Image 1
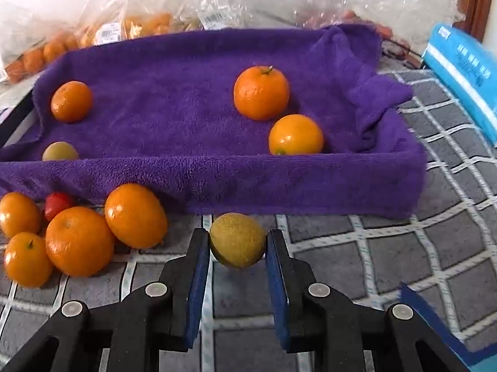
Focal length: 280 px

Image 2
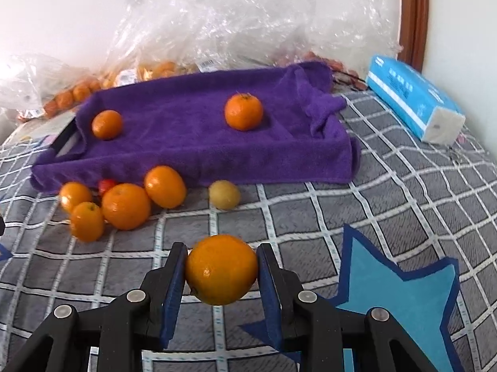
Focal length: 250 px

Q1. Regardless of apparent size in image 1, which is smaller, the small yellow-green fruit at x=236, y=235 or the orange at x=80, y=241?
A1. The small yellow-green fruit.

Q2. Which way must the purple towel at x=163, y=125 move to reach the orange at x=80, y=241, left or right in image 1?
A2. Left.

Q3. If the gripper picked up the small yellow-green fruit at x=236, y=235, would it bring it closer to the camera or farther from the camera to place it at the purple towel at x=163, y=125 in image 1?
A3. Farther.

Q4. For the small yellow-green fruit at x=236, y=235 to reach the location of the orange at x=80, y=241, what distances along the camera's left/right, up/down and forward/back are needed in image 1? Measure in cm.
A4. 7.7 cm to the left, 1.0 cm down, 1.0 cm forward.

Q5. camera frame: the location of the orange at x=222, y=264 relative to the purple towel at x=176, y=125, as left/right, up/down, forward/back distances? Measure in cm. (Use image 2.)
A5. 5.7 cm to the right, 10.9 cm down, 19.5 cm back.

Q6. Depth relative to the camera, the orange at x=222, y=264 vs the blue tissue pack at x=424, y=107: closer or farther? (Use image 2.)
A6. Closer.

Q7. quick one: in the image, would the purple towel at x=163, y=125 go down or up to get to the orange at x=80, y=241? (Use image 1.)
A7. Down.

